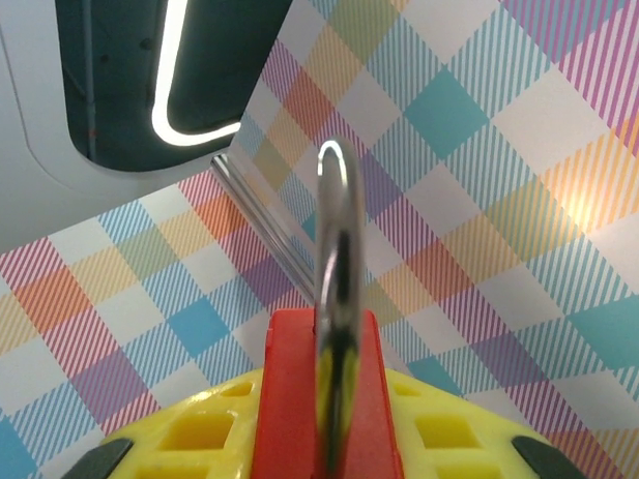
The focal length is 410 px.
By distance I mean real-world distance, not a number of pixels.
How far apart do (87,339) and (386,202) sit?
472 millimetres

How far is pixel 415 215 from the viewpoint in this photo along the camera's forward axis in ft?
1.846

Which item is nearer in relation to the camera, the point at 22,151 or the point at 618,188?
the point at 618,188

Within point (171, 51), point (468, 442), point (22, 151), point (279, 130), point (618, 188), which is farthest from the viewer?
point (171, 51)

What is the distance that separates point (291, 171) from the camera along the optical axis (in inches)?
26.90

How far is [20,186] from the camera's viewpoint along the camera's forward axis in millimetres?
1107

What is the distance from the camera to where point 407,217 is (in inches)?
22.60

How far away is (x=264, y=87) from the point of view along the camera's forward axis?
0.642 m

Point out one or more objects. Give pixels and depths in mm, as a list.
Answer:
- red padlock [287, 406]: 72 mm
- silver shackle [339, 262]: 52 mm

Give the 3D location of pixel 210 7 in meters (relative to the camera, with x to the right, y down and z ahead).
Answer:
(-0.425, -0.908, 1.577)

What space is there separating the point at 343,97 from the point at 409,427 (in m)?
0.531

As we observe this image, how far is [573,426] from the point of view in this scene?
54.1 cm

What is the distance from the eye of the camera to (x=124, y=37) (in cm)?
154.5

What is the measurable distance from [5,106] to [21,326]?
0.646 metres

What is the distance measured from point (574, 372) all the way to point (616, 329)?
0.289ft

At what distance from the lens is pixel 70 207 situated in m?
1.319

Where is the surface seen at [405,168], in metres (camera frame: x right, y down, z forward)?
(0.114, -0.094, 0.540)
